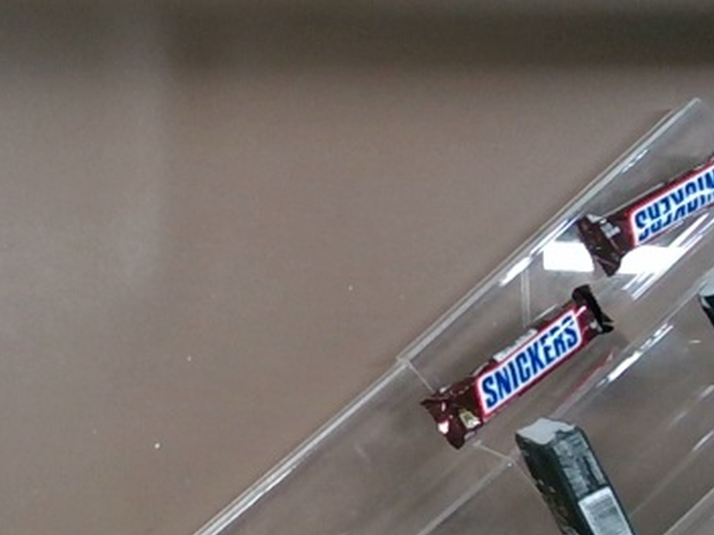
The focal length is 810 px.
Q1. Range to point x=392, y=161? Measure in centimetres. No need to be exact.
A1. 63cm

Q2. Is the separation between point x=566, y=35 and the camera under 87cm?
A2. yes

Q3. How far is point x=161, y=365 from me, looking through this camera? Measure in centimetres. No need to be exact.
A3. 58cm

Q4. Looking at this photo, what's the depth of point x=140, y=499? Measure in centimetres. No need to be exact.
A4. 57cm

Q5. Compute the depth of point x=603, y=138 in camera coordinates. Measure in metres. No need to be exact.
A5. 0.66m

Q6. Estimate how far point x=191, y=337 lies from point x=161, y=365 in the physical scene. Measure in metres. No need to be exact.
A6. 0.03m

